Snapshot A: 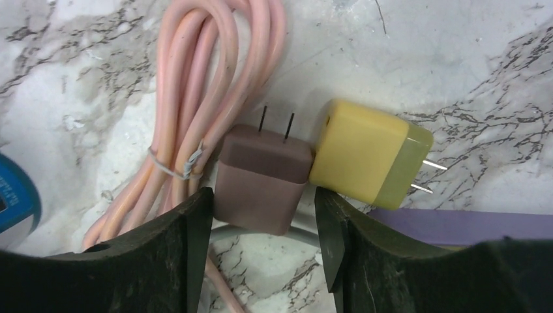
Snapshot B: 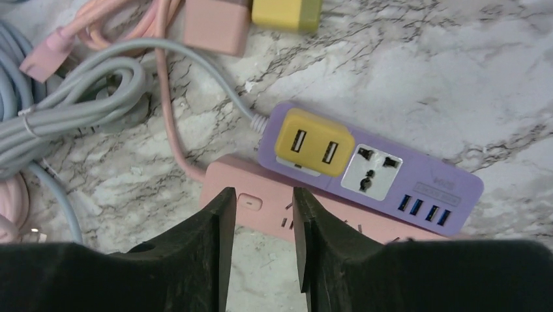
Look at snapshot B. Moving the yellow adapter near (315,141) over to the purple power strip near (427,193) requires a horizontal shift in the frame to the right.
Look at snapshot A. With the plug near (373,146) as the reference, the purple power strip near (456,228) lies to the right in the picture.
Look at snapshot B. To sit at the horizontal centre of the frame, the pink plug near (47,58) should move right.
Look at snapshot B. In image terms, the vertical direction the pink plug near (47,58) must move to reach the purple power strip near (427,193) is down.
